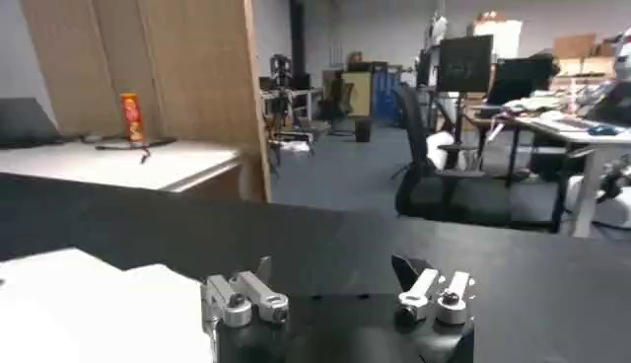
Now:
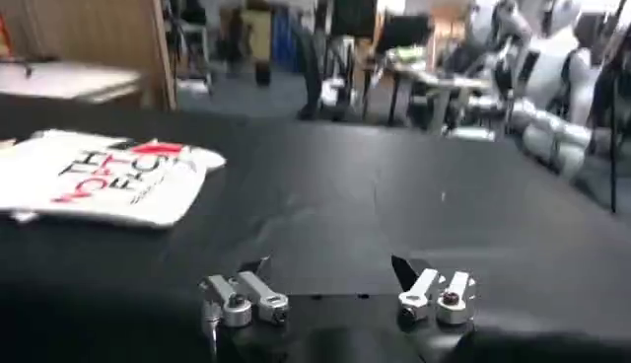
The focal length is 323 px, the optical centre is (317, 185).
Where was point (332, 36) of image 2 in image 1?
[437, 93]
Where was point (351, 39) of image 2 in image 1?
[460, 93]
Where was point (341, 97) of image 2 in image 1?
[450, 160]
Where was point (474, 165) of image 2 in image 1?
out of view
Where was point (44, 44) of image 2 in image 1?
[168, 125]
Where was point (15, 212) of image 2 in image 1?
out of view
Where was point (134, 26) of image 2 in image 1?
[240, 103]
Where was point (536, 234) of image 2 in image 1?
out of view
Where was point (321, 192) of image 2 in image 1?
out of view
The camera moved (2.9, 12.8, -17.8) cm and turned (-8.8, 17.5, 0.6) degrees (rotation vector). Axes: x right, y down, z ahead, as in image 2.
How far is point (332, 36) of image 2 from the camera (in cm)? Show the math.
Match in image 1: (437, 93)
Lens distortion: small
Without the rotation = (437, 93) rotated by (8.8, -17.5, -0.6) degrees = (335, 43)
Disparity in y = 43 - 36 = 7 px, too small to triangulate
Depth by eye ≈ 241.9 cm
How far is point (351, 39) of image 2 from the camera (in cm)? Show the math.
Match in image 1: (460, 93)
Lens distortion: small
Without the rotation = (460, 93) rotated by (8.8, -17.5, -0.6) degrees = (356, 45)
Disparity in y = 45 - 39 = 6 px, too small to triangulate
Depth by eye ≈ 241.3 cm
